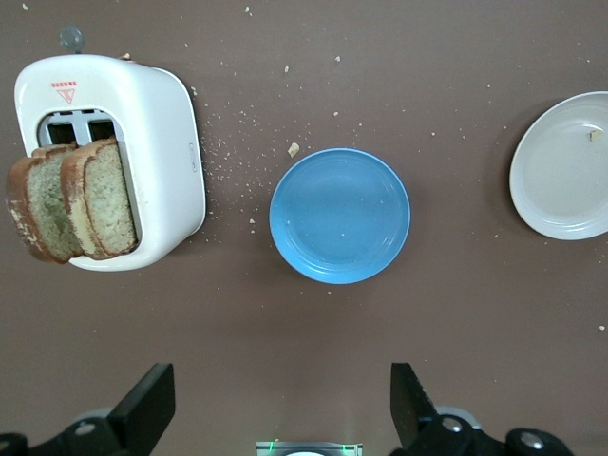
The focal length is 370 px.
Does dragging the toaster rightward take it away from the middle of the image?
A. yes B. no
-> B
Moving sideways at a steady speed, the toaster would exit the picture slowest by heading which way, right or left?
A. right B. left
-> A
